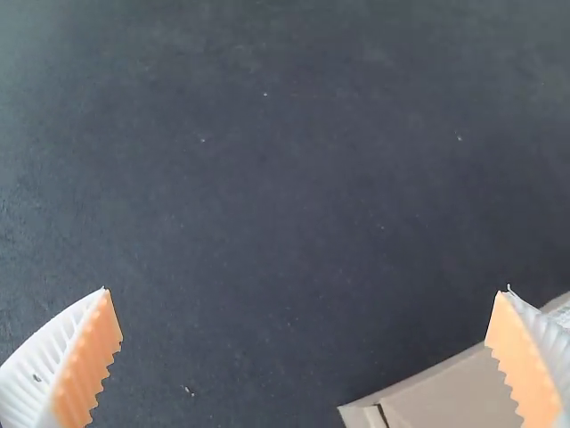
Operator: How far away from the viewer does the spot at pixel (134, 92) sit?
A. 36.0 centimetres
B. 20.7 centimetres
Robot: A
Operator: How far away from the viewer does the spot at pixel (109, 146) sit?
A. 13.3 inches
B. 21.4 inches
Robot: A
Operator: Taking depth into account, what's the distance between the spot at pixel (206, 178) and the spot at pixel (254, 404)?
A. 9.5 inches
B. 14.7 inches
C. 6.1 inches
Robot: C
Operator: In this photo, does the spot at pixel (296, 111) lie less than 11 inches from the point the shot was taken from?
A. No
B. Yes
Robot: A
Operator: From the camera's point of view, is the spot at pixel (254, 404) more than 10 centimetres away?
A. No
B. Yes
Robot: B
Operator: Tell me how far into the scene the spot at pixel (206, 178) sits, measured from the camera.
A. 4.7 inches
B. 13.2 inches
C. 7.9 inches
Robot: B
